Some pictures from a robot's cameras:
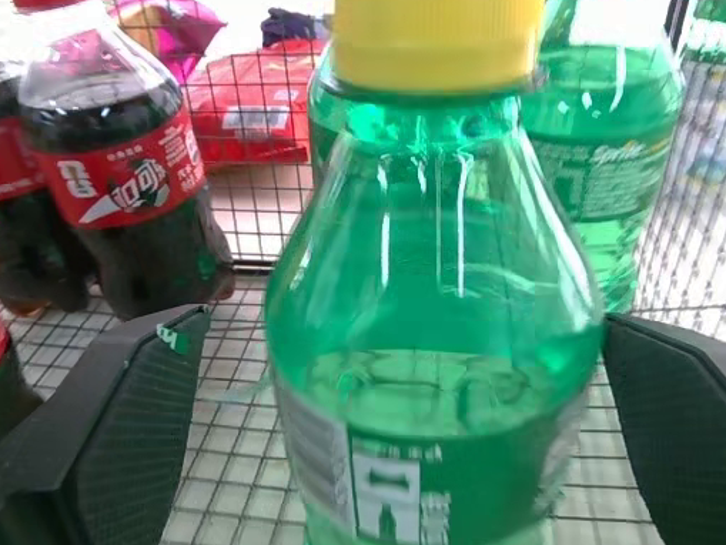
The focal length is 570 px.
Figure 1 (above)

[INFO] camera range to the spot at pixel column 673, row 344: 79 mm
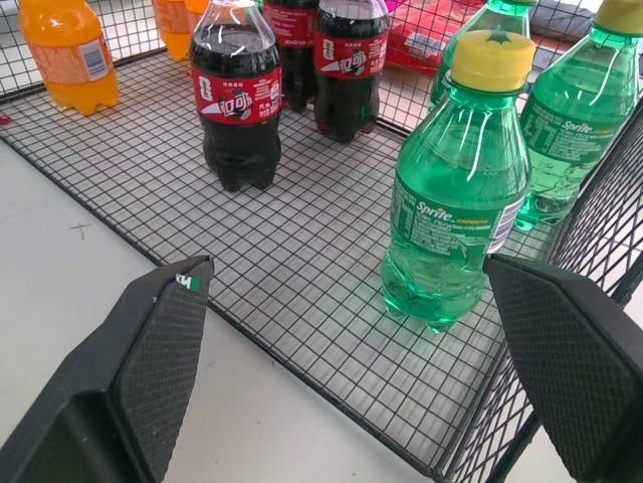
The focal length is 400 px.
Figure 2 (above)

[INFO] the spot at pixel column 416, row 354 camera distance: 238 mm
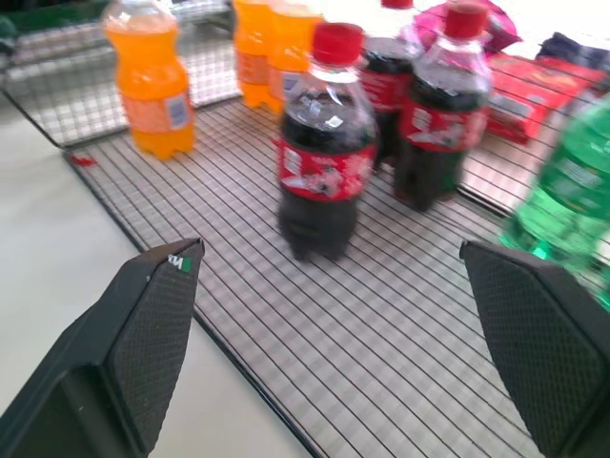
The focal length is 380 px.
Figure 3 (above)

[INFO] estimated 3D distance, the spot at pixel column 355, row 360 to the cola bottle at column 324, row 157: 125 mm
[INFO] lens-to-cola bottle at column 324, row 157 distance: 222 mm
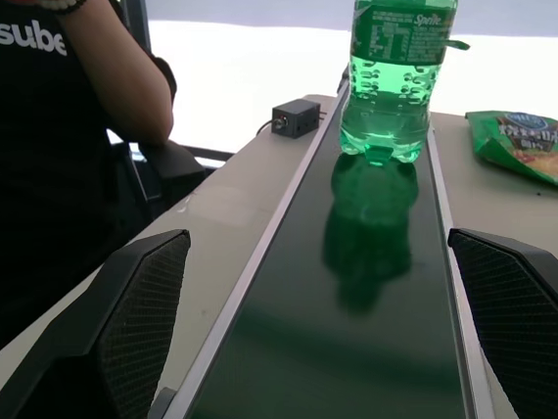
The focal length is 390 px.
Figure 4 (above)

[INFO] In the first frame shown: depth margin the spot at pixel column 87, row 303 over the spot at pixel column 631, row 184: 95 mm
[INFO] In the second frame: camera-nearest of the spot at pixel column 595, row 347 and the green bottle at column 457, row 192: the spot at pixel column 595, row 347
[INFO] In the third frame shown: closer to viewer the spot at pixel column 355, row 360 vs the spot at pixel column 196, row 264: the spot at pixel column 196, row 264
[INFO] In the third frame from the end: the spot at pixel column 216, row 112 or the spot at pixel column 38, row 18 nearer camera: the spot at pixel column 216, row 112
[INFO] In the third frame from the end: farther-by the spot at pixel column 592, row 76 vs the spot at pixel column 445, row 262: 41 mm
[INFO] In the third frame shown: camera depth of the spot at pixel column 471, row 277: 96 mm
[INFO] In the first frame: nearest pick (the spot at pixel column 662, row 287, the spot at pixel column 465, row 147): the spot at pixel column 465, row 147
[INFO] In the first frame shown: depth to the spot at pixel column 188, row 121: 230 mm
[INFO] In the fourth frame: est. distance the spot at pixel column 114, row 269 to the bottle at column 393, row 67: 232 mm
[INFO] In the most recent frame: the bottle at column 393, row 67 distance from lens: 251 mm
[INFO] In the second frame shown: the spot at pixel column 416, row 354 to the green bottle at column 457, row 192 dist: 112 mm
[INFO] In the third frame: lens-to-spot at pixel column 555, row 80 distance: 446 mm
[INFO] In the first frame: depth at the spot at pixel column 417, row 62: 70 mm
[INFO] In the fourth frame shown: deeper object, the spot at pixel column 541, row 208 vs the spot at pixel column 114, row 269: the spot at pixel column 541, row 208
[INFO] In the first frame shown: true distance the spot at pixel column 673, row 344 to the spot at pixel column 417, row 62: 52 mm
